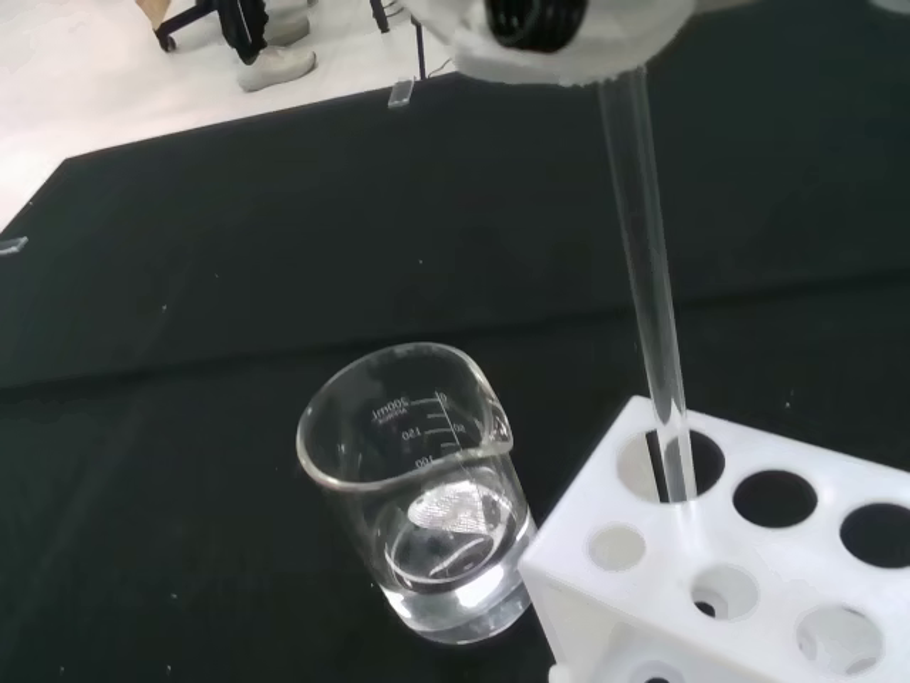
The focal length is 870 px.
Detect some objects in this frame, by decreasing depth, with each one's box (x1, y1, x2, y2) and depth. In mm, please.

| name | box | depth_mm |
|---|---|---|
| glass beaker | [297, 343, 536, 643] | 343 |
| white test tube rack | [520, 397, 910, 683] | 230 |

